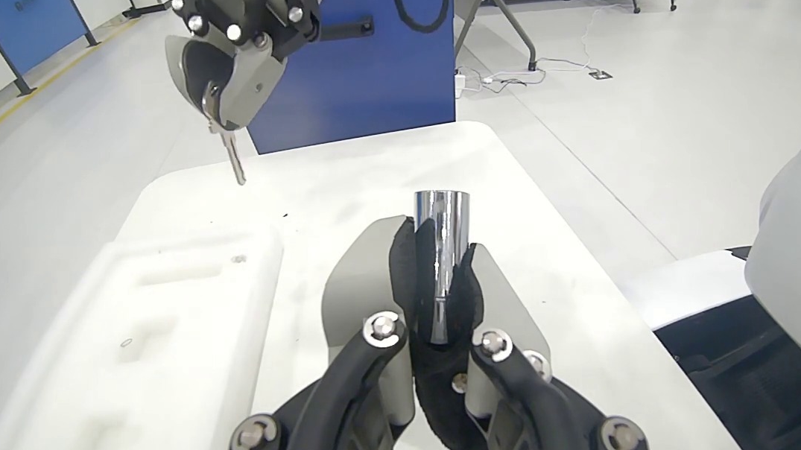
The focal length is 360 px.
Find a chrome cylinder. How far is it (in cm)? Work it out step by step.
Location: (441, 218)
Edge pixels: (441, 190), (441, 343)
Apparent size = 343 - 190 = 153 px
True size: about 5.0 cm
Distance from the camera = focal length * true size / apparent size = 360 * 5.0 / 153 = 11.8 cm
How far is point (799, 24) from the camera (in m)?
3.291
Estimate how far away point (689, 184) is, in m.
1.554
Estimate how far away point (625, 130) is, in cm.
189.9
